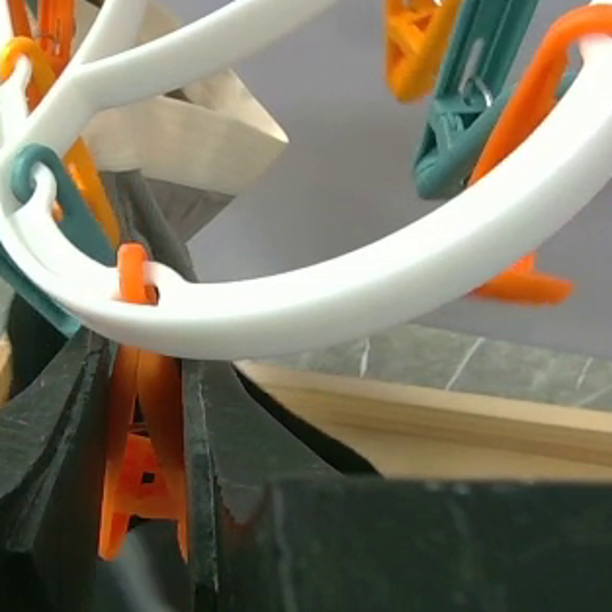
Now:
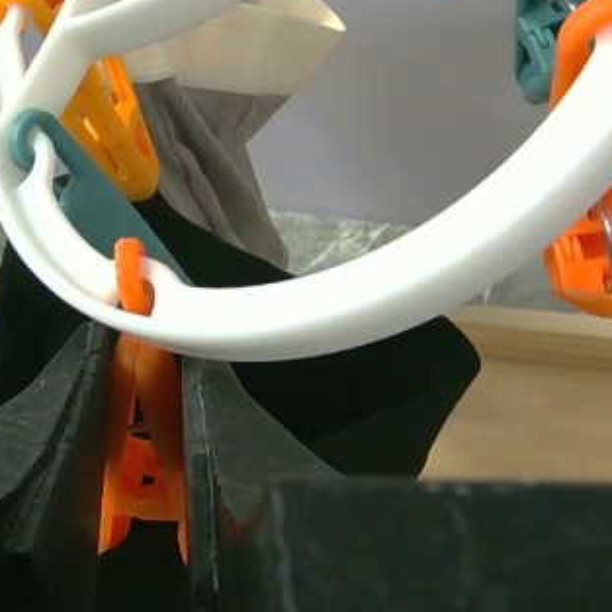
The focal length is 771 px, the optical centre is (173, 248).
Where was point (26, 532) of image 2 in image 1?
on the gripper
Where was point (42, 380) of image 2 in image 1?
on the gripper
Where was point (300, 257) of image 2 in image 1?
hidden
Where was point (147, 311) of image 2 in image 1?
moved
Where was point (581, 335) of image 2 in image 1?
[446, 408]
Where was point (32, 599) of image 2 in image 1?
on the gripper
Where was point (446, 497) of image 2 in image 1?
on the gripper
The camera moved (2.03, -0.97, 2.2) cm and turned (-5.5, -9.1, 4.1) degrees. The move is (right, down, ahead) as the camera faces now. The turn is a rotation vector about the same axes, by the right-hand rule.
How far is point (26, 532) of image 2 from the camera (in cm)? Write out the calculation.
In image 1: it moves with the camera, so can't triangulate
Estimated depth ≈ 6.5 cm
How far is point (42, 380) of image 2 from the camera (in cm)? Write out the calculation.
In image 1: it moves with the camera, so can't triangulate
Estimated depth ≈ 11.4 cm
